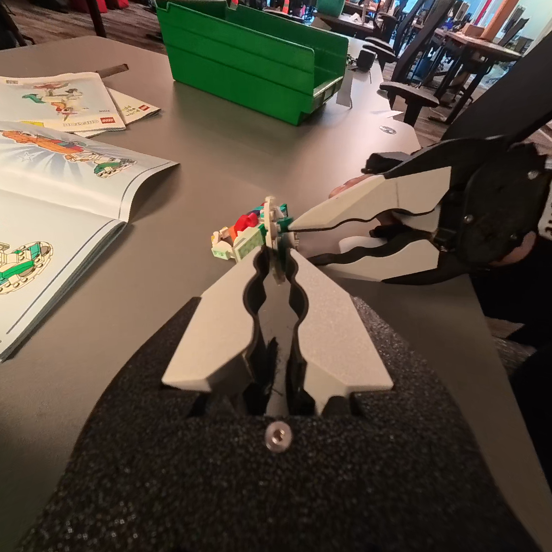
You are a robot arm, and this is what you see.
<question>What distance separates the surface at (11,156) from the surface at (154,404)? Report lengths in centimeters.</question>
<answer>Best guess: 28.7 cm.</answer>
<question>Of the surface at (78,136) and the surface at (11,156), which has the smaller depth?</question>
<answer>The surface at (11,156) sits closer.</answer>
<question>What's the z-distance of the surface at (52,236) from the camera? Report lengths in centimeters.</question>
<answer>Its depth is about 18.0 cm.</answer>
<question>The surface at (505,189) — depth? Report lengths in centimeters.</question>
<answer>Looks like 14.4 cm.</answer>
